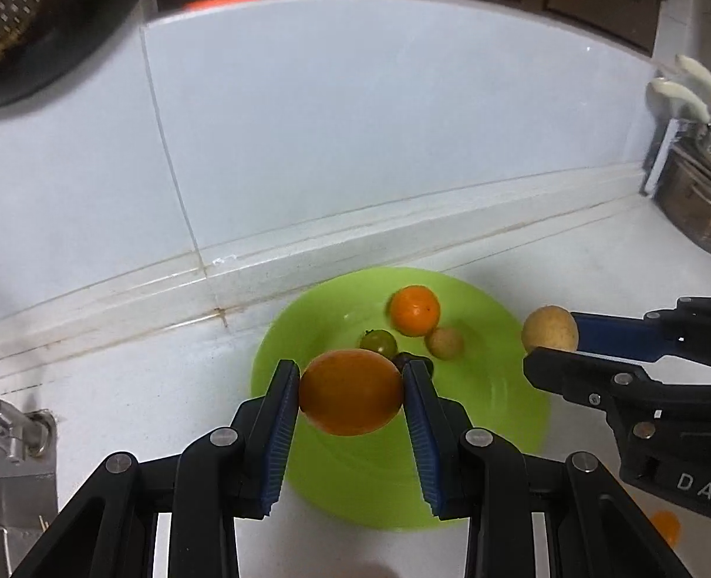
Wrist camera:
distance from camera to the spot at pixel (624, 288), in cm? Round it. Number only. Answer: 33
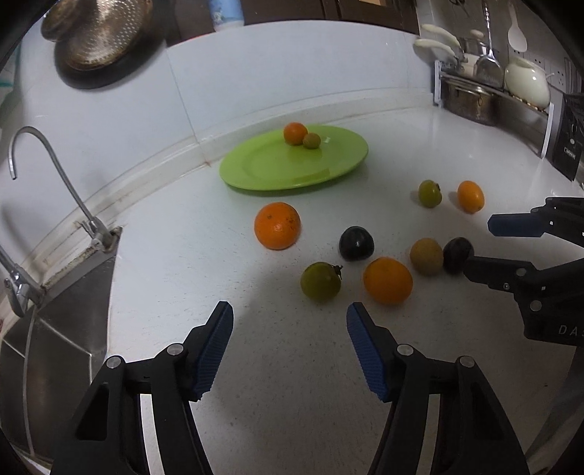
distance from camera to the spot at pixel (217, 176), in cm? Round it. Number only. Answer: 34
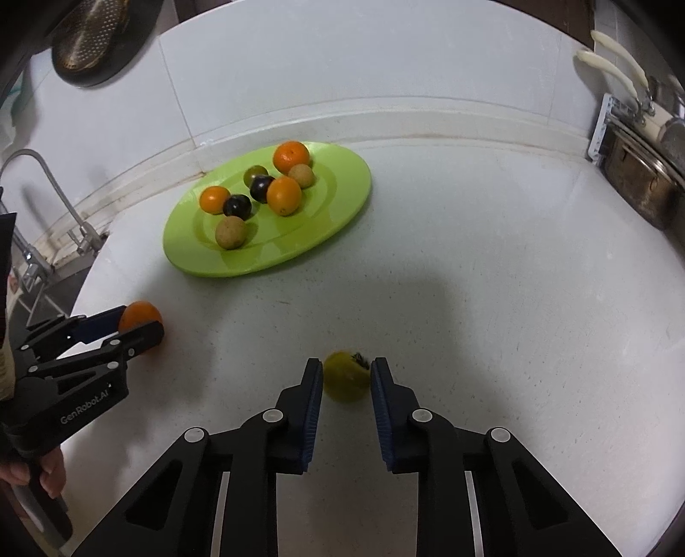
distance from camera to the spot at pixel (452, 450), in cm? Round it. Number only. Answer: 6
